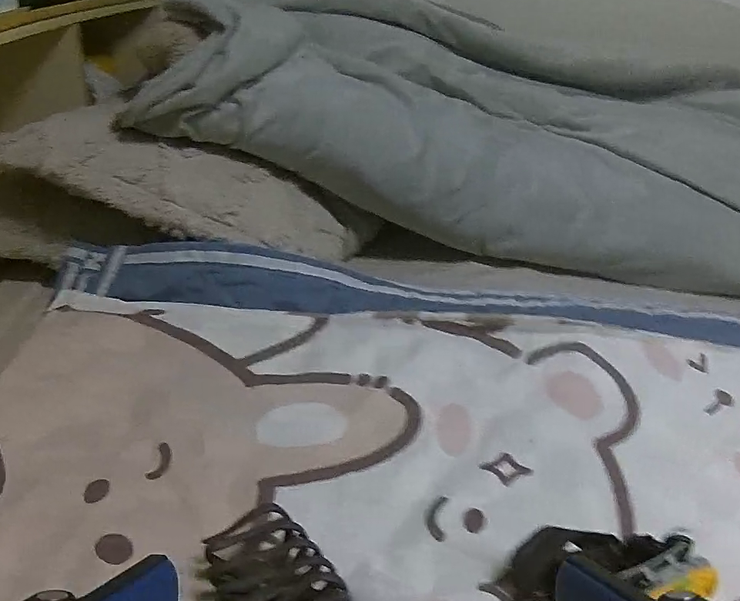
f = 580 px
The point at column 279, row 115 closer than 10 inches to the lens? (yes/no)
no

The point at column 198, row 580 closer than 20 inches to the lens? (yes/no)
yes

The point at column 328, row 91 closer than 19 inches to the lens? (yes/no)
no

The point at column 535, row 173 closer than 15 inches to the lens? (yes/no)
no

The point at column 385, row 530 closer than 30 inches to the lens? (yes/no)
yes

The point at column 378, row 453 closer than 20 inches to the lens? (yes/no)
yes

Less than 20 inches from the camera: is that where the point at column 70, row 383 is? (yes/no)
yes

